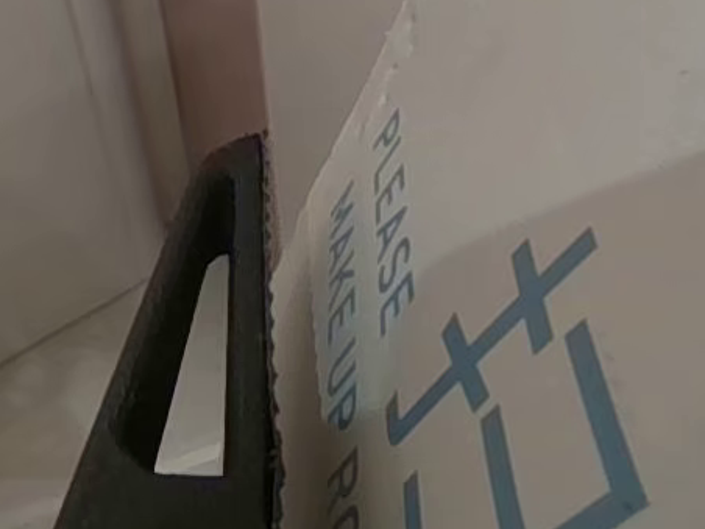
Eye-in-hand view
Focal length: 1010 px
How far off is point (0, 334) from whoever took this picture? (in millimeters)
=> 1070
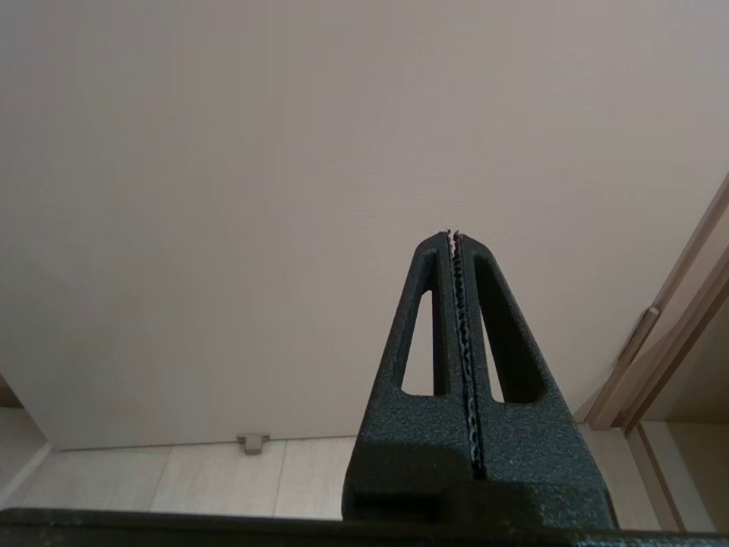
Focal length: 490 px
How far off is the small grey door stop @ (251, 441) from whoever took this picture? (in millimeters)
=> 842
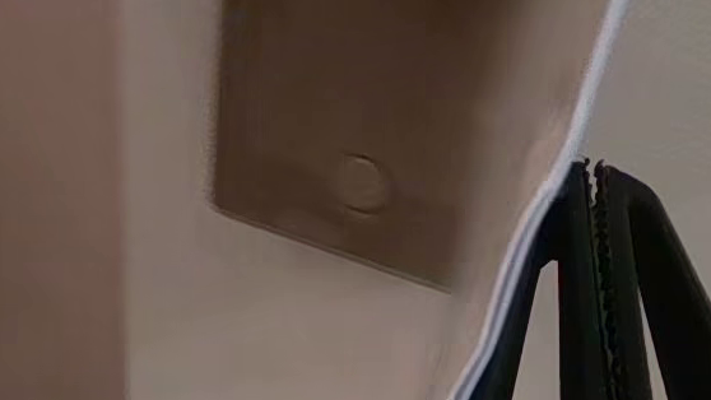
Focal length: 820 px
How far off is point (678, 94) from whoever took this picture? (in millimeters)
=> 152
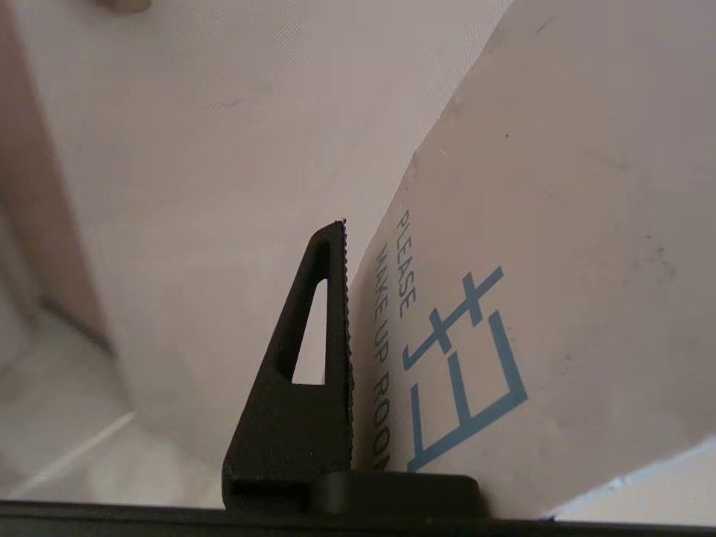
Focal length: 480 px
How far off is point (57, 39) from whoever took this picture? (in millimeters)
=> 266
